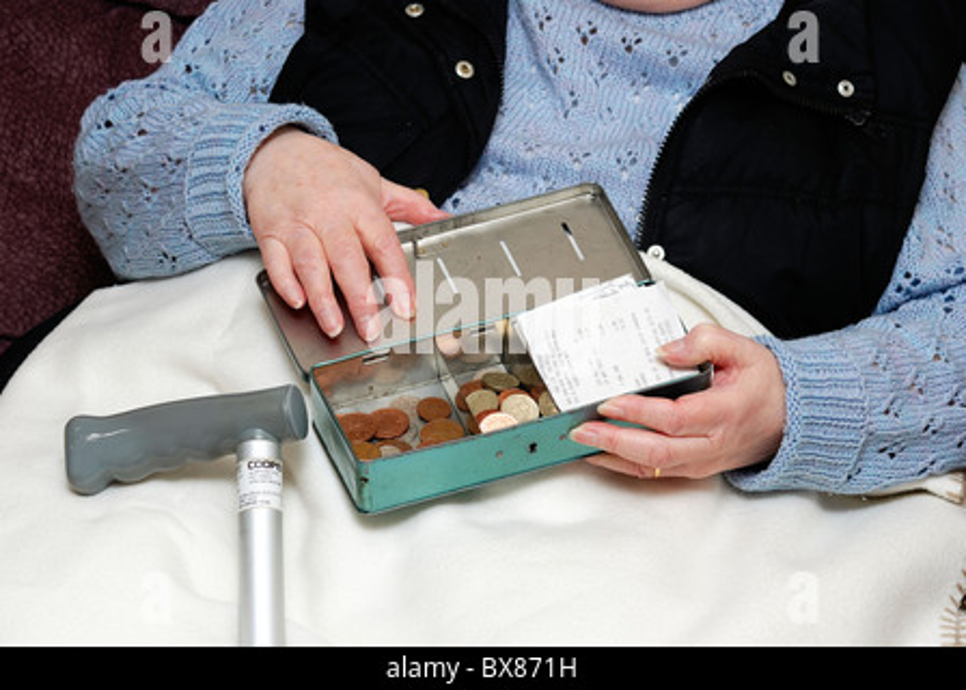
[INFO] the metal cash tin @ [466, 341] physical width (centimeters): 22.8
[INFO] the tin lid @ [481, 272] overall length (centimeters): 22.1
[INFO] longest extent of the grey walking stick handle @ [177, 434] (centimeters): 13.8
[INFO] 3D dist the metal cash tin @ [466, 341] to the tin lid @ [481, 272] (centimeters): 4.7
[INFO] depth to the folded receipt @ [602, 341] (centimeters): 107.5
